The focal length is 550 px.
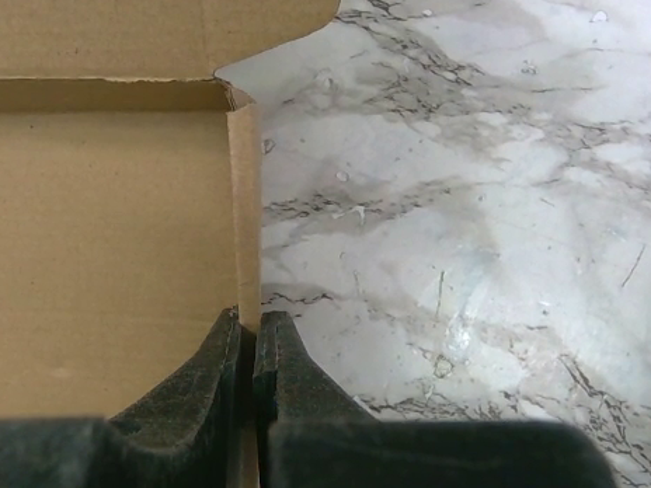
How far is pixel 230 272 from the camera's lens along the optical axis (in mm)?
159

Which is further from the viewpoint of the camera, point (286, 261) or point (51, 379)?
point (286, 261)

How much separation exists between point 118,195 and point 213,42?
6.4 cm

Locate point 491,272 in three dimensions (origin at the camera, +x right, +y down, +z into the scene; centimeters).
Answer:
(7.5, 1.3, 25.8)

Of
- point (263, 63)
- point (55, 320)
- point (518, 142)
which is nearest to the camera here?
point (55, 320)

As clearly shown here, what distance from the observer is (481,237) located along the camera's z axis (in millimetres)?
261

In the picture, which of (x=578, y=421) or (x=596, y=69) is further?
(x=596, y=69)

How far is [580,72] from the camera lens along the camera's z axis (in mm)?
269

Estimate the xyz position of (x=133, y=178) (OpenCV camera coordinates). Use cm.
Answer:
(-5.5, -1.9, 15.5)

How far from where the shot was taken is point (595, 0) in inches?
10.80

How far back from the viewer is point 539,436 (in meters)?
0.04

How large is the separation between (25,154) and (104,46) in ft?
0.20

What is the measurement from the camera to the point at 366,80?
0.919ft

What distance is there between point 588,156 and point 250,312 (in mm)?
199

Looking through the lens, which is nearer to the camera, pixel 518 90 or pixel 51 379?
pixel 51 379

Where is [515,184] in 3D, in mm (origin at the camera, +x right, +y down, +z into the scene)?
(88, -28, 264)

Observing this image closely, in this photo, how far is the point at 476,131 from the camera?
0.27 metres

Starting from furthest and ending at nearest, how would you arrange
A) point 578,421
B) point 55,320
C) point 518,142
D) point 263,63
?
point 263,63, point 518,142, point 578,421, point 55,320

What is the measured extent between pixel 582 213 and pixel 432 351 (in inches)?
3.62

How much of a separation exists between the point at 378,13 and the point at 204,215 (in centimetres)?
18.1

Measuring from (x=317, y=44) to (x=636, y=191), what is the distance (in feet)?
0.55

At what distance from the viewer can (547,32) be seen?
274 mm

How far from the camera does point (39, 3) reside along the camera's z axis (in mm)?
112
